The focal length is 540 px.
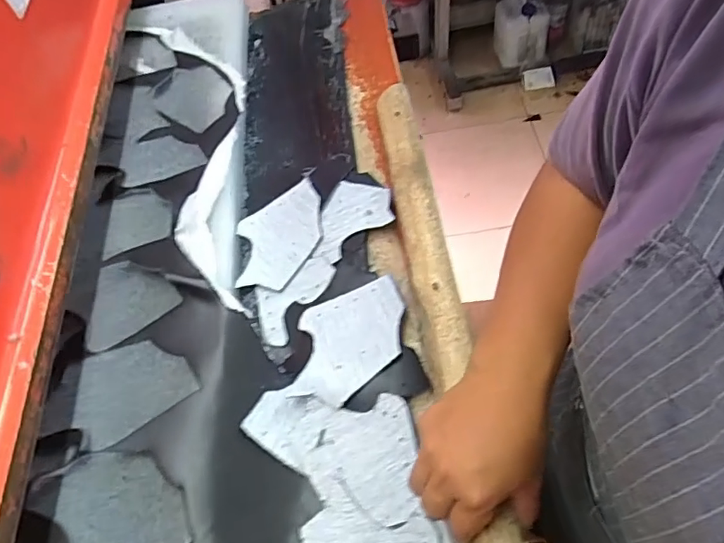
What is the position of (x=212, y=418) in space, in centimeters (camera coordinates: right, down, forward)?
(-13.2, 13.0, 47.3)

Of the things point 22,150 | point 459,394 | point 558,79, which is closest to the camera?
point 459,394

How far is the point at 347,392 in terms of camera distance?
0.481m

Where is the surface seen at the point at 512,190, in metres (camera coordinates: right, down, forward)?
(0.502, -0.271, 1.789)

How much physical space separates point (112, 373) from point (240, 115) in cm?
35.6

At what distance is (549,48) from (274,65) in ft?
4.981

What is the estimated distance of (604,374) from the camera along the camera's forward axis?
0.889 feet

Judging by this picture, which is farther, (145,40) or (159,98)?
(145,40)

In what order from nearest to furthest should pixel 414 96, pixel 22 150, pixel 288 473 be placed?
1. pixel 288 473
2. pixel 22 150
3. pixel 414 96

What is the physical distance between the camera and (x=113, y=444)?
47.3 cm

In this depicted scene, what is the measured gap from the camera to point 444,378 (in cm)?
45.4

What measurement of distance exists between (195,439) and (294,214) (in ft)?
0.858

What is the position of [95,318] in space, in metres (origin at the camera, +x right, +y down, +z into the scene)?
(-0.270, 0.047, 0.543)

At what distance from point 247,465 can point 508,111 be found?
179.3 centimetres

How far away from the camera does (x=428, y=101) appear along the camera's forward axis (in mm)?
2110

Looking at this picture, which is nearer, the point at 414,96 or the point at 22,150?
the point at 22,150

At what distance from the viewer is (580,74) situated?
1.914m

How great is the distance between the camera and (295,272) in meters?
0.576

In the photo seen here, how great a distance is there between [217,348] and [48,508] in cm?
18.7

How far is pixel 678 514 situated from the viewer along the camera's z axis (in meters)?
0.233

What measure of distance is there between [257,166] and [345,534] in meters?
0.445

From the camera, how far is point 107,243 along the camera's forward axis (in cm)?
60.8

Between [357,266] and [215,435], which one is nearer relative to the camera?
[215,435]
